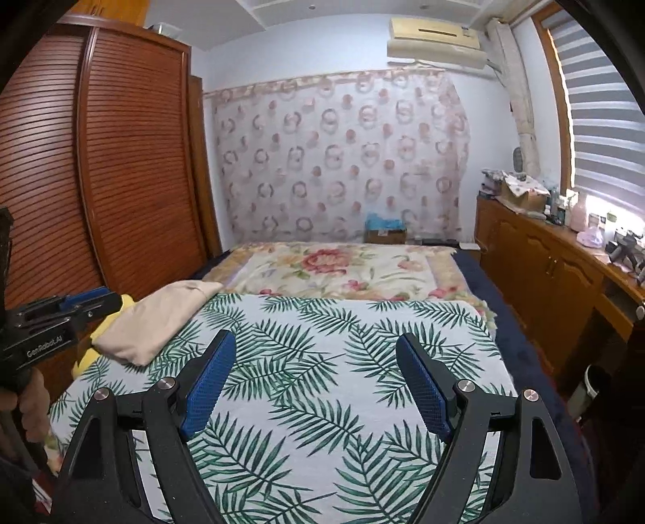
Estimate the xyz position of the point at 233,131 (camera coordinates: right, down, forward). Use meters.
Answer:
(-0.764, -1.262, 1.973)

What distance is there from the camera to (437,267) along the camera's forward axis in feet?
3.867

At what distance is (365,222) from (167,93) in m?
1.812

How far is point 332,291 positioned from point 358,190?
1284mm

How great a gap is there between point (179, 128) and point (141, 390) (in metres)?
1.338

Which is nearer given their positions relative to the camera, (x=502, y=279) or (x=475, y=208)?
(x=502, y=279)

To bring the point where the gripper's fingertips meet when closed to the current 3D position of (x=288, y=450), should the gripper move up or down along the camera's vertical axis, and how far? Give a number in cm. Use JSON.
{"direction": "down", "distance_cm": 15.4}

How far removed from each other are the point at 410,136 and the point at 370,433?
211.2 cm

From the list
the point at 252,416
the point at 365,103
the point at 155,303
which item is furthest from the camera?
the point at 365,103

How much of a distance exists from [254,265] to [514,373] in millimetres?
1261

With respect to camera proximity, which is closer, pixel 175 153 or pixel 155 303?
pixel 155 303

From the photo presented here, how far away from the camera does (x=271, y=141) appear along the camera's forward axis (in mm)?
1973

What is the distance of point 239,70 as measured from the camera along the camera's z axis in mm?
1719

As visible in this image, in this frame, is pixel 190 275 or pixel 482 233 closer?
pixel 190 275

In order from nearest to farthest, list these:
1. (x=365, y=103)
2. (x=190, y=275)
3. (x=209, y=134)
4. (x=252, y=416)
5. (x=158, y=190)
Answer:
1. (x=252, y=416)
2. (x=158, y=190)
3. (x=190, y=275)
4. (x=365, y=103)
5. (x=209, y=134)

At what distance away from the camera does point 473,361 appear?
0.286 m

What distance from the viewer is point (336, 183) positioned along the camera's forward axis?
6.707 ft

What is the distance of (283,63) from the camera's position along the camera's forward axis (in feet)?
5.416

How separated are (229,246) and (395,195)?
168.7 cm

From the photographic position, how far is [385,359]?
0.324m

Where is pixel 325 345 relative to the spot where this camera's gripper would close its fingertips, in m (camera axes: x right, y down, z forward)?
(0.015, 0.082, 0.238)

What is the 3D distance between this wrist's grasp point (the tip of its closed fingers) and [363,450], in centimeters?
17.6

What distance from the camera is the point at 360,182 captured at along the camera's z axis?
200.6 centimetres

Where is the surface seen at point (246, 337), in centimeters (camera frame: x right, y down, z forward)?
(-11.7, 11.8, 39.6)

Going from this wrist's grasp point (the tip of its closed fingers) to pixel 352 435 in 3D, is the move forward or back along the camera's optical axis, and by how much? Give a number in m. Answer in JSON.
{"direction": "forward", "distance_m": 0.092}

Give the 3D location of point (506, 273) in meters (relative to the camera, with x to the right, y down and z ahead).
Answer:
(1.383, 0.043, 1.415)

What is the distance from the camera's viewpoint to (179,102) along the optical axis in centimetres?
101.5
